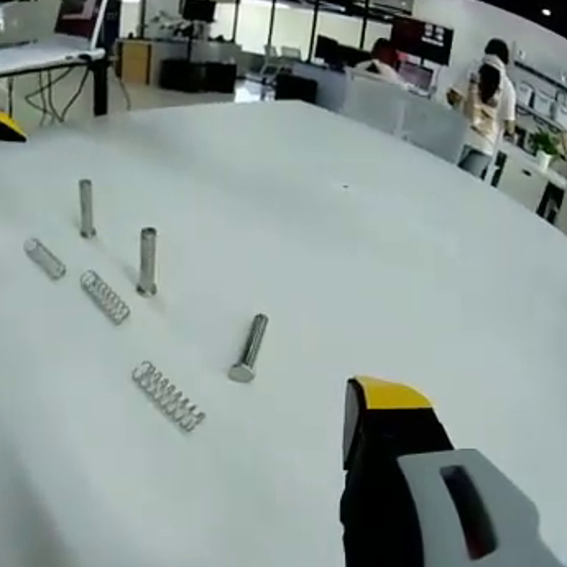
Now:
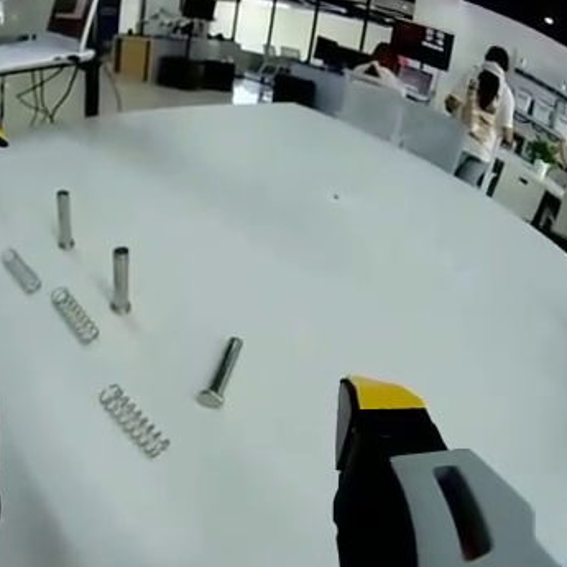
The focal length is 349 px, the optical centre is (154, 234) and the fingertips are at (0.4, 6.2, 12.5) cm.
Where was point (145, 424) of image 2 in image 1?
[179, 399]
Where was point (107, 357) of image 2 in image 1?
[137, 336]
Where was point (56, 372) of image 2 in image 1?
[86, 353]
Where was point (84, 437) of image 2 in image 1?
[119, 415]
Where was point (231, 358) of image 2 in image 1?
[258, 333]
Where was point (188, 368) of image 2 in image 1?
[217, 344]
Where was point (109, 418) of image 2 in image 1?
[142, 394]
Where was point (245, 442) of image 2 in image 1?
[276, 418]
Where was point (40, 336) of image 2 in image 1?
[68, 319]
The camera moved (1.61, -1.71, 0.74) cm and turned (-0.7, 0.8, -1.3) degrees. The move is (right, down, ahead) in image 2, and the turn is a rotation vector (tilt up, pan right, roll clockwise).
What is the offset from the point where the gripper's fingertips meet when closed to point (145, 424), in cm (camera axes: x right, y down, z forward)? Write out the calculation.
Match in image 1: (179, 399)
Lens distortion: too large to triangulate
Estimated depth ≈ 19.5 cm
Right of the camera ≈ -0.6 cm
Down from the camera ≈ 11.9 cm
From the fingertips = (right, down, depth) - fingertips = (-0.6, 11.9, 19.5) - (0.4, 6.2, 12.5) = (-1.0, 5.7, 7.0) cm
Is that point where the fingertips would close? no
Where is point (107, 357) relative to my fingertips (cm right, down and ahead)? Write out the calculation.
Match in image 1: (137, 336)
Lens distortion: too large to triangulate
Estimated depth ≈ 23.7 cm
Right of the camera ≈ -3.4 cm
Down from the camera ≈ 8.8 cm
From the fingertips = (right, down, depth) - fingertips = (-3.4, 8.8, 23.7) - (0.4, 6.2, 12.5) = (-3.8, 2.6, 11.2) cm
Is that point where the fingertips would close? no
